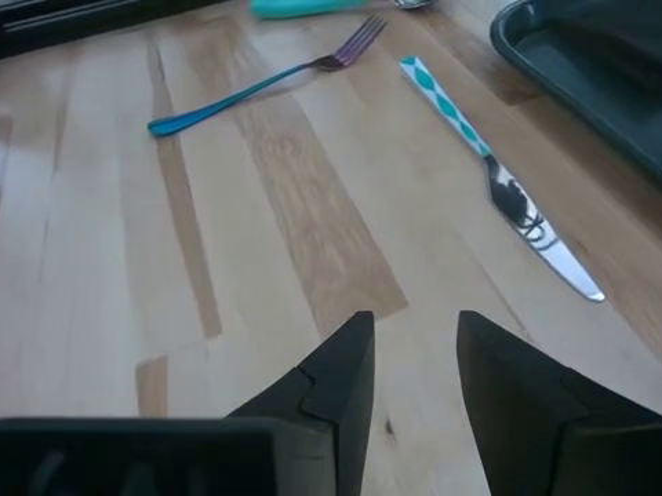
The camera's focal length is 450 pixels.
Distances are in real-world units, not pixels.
The spot at x=535, y=177 and the spot at x=139, y=372 are 23.6 centimetres apart.
In this image, the depth of the spot at x=139, y=372 is roughly 21.7 centimetres.
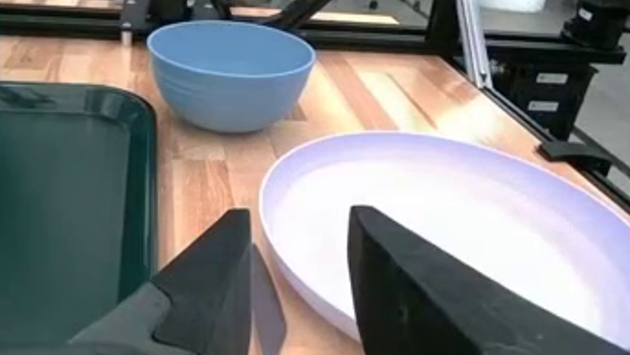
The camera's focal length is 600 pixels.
The spot at x=54, y=173 and the spot at x=8, y=232 are 7.5 centimetres apart.
In this image, the depth of the spot at x=54, y=173 is roughly 42.8 centimetres.
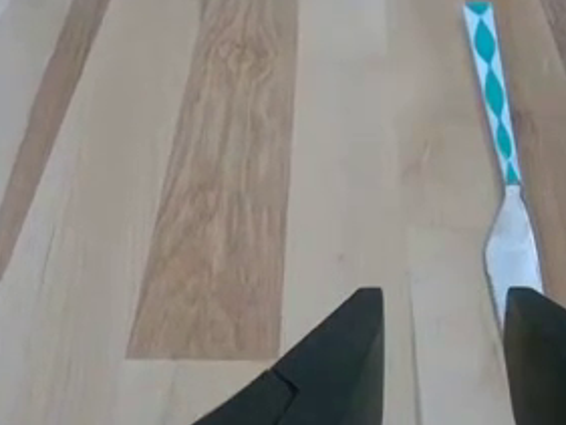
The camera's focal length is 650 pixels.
The spot at x=347, y=170 and the spot at x=256, y=238 are 4.8 centimetres apart.
In this image, the depth of the spot at x=488, y=23 is roughly 30.4 centimetres.
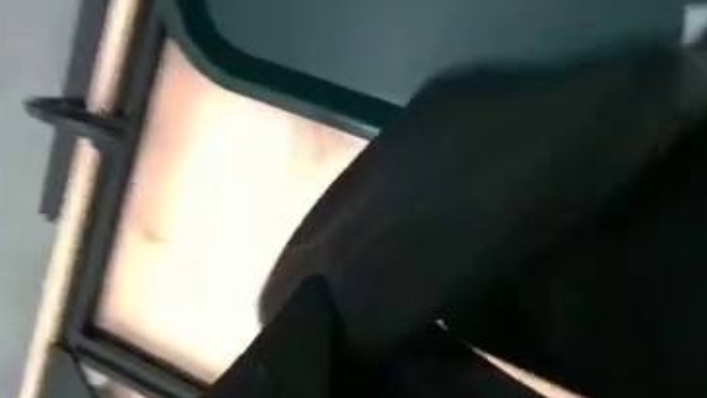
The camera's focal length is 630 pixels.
The spot at x=111, y=152 and the spot at x=101, y=148 are 0.7 centimetres apart.
In this image, the depth of the spot at x=111, y=152 is roughly 39.2 centimetres.
